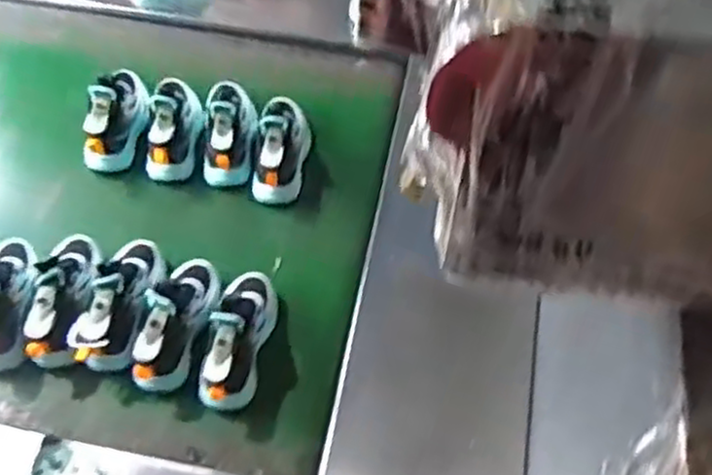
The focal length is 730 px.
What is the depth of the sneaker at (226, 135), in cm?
112.6
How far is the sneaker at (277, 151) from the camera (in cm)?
110.8
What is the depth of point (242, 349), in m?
0.905
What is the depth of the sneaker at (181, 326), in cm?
95.7
